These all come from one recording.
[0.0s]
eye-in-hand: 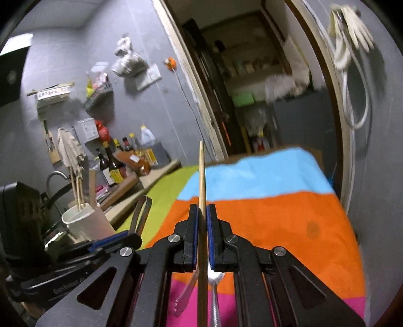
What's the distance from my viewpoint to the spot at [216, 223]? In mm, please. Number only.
96
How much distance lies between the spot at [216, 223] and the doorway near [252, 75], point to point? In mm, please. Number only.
2002
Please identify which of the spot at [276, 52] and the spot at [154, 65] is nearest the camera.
spot at [154, 65]
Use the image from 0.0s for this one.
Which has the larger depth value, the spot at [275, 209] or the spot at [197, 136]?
spot at [197, 136]
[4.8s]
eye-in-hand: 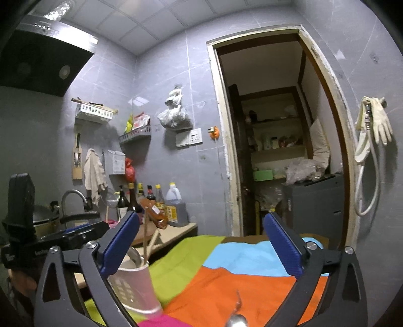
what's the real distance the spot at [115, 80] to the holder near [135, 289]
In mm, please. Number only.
1382
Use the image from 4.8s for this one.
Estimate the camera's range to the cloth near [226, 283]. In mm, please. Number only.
286
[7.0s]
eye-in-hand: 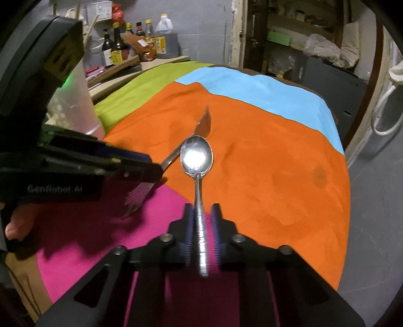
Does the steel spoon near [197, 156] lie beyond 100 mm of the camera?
yes
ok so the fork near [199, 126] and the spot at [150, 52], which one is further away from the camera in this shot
spot at [150, 52]
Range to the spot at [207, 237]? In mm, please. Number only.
103
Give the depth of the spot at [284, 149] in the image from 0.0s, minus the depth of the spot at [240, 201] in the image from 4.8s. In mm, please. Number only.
-408
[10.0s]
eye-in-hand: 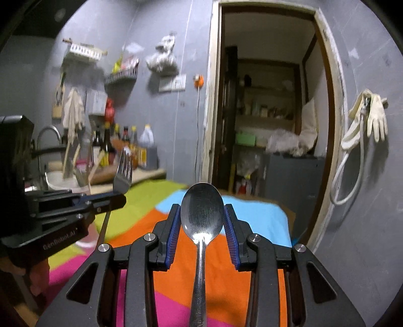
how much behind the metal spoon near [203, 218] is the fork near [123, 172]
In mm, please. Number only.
57
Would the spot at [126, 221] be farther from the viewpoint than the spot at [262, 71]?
no
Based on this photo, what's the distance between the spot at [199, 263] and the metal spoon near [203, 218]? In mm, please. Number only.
37
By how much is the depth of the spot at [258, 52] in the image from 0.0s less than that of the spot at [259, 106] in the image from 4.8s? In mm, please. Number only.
540
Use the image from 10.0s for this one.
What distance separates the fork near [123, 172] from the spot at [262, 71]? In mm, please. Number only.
2219
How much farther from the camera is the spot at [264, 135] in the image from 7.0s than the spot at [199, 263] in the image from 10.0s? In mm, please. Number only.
103
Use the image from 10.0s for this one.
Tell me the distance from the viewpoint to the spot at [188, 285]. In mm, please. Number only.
183
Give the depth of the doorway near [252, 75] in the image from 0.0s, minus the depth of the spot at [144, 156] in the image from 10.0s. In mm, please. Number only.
790
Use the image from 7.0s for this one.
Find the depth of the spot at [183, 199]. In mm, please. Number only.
132
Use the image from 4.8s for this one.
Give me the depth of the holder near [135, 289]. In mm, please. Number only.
191
